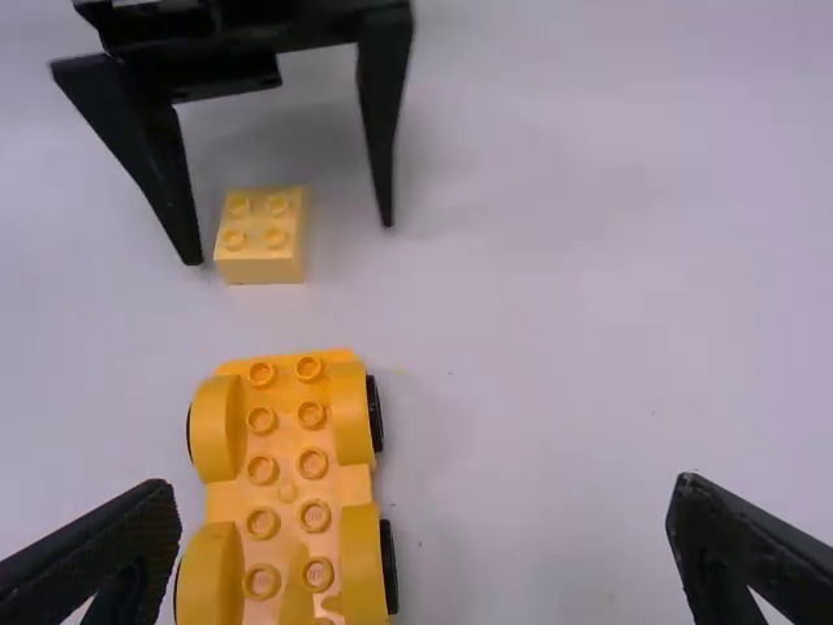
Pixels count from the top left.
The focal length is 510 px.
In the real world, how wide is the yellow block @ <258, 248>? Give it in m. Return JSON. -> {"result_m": 0.034}
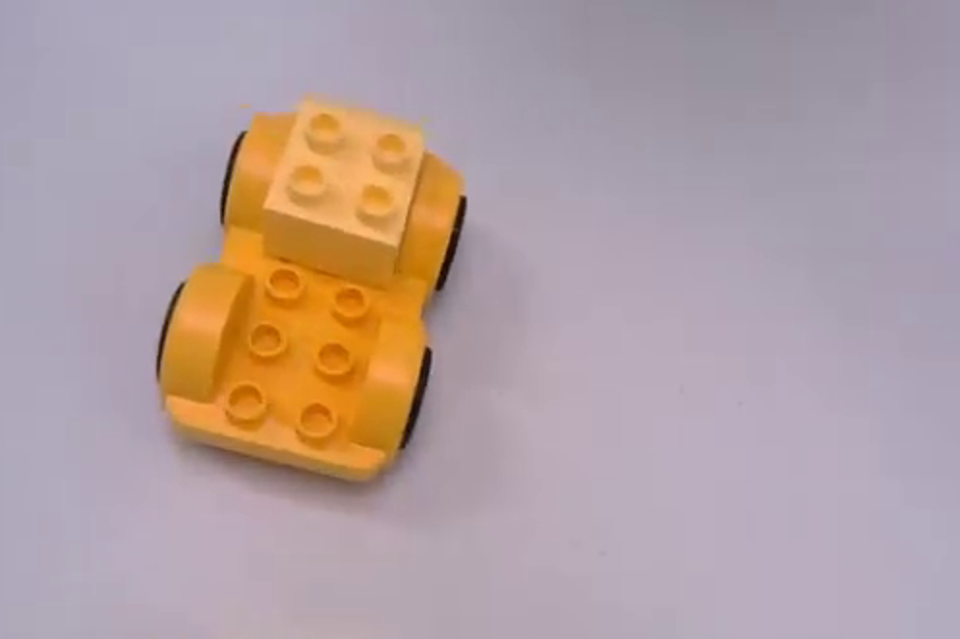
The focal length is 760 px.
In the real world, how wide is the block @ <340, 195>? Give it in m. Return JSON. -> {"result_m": 0.032}
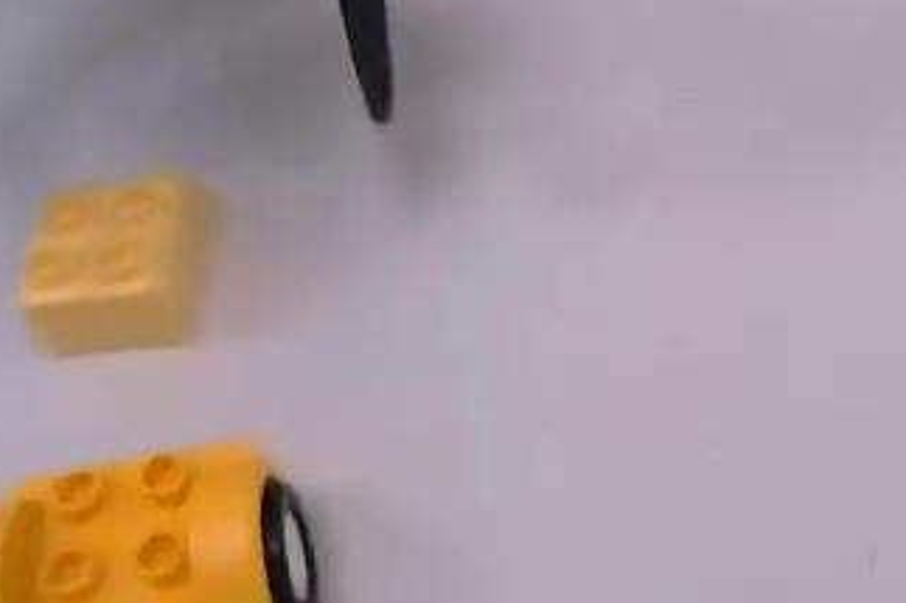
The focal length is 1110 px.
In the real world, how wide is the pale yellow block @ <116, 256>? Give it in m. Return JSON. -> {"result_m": 0.040}
